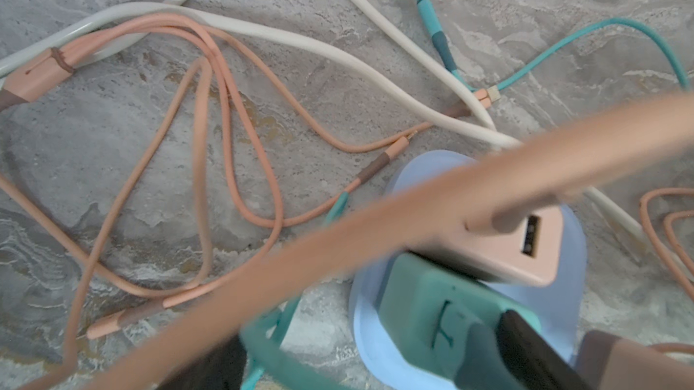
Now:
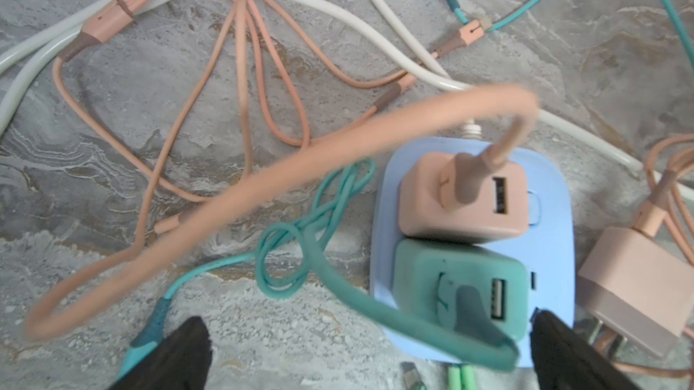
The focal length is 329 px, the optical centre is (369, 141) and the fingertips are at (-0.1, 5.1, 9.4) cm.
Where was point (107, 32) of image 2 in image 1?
[36, 90]
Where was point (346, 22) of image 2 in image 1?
[332, 74]
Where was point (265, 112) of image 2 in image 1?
[231, 183]
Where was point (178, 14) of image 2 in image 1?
[128, 60]
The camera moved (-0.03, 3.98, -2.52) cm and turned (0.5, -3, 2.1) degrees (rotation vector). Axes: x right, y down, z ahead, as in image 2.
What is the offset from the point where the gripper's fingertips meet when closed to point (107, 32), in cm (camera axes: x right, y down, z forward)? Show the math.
Same point in image 1: (36, 90)
Lens distortion: small
Corrected for the turn = (36, 90) rotated by (-0.5, 3, -2.1) degrees = (68, 107)
Shift in y = 107 − 32 = 75 px
Pixels from centre = 107 − 141 = -34 px
Depth = (focal length × move down − pixels from centre × move ahead) ÷ shift = (329 × 3.98 − (-34) × (-2.52)) ÷ 75 = (1309.42 − 85.68) ÷ 75 = 1223.74 ÷ 75 = 16.3 cm
Right of the camera ≈ -13.0 cm
Down from the camera ≈ -5.1 cm
Offset = (right, down, depth) − fingertips = (-13.0, -5.1, 16.3) − (-0.1, 5.1, 9.4) = (-12.9, -10.2, 6.9) cm
Between the fingers? no
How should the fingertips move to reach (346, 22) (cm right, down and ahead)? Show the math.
Same point in image 1: (332, 74)
Lens distortion: small
Corrected for the turn = (332, 74) rotated by (-0.5, 3, -2.1) degrees = (347, 78)
Shift in y = 78 − 22 = 56 px
Pixels from centre = 78 − 141 = -63 px
Depth = (focal length × move down − pixels from centre × move ahead) ÷ shift = (329 × 3.98 − (-63) × (-2.52)) ÷ 56 = (1309.42 − 158.76) ÷ 56 = 1150.66 ÷ 56 = 20.5 cm
Right of the camera ≈ -1.4 cm
Down from the camera ≈ -7.0 cm
Offset = (right, down, depth) − fingertips = (-1.4, -7.0, 20.5) − (-0.1, 5.1, 9.4) = (-1.3, -12.1, 11.1) cm
Between the fingers? no
